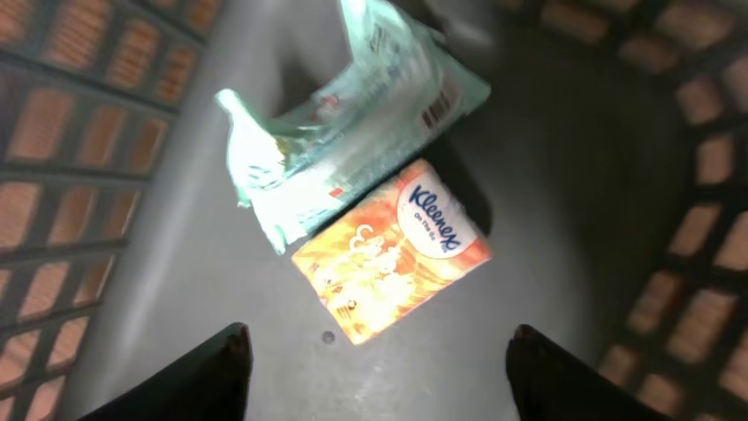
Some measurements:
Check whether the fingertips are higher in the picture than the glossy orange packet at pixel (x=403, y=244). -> No.
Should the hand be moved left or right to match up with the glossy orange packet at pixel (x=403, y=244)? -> Should be right.
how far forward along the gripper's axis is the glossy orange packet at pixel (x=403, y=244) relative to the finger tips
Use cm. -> Estimated 6.3 centimetres.
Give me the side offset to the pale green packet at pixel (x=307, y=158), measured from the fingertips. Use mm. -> Roughly 27 millimetres to the left for the pale green packet at pixel (x=307, y=158).
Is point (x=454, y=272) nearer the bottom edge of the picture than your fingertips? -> No.
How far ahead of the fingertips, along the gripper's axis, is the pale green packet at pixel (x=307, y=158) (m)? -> It's 0.072 metres.
